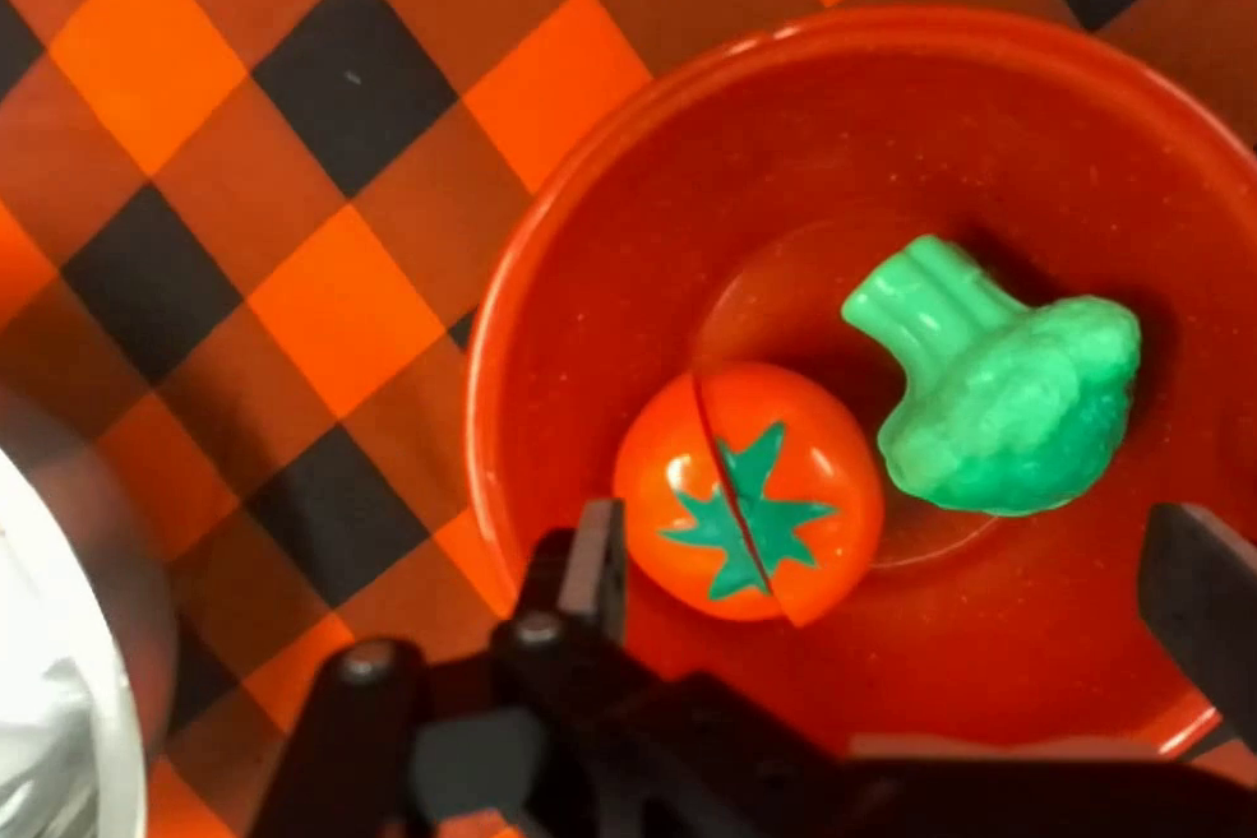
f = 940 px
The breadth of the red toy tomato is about two inches.
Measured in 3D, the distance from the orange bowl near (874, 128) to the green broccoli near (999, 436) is three inches.
